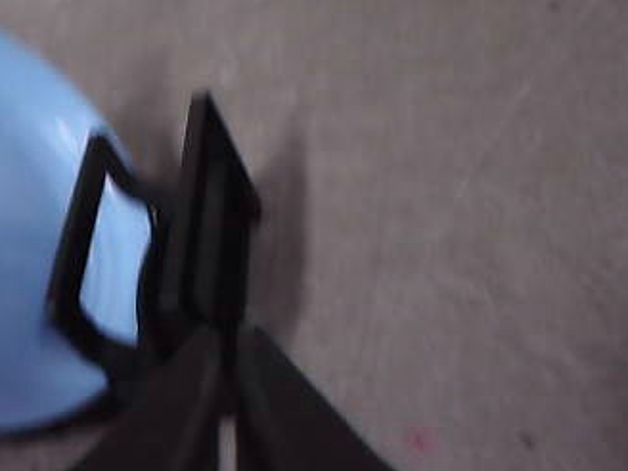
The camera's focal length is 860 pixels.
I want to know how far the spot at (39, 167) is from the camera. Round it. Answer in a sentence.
In camera coordinates, the spot at (39, 167) has a depth of 41 cm.
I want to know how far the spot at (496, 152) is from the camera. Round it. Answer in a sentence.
In camera coordinates, the spot at (496, 152) has a depth of 41 cm.
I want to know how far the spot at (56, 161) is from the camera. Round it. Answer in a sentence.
In camera coordinates, the spot at (56, 161) has a depth of 41 cm.
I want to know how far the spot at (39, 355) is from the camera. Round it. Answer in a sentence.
In camera coordinates, the spot at (39, 355) has a depth of 36 cm.
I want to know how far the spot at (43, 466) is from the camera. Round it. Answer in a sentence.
In camera coordinates, the spot at (43, 466) has a depth of 37 cm.
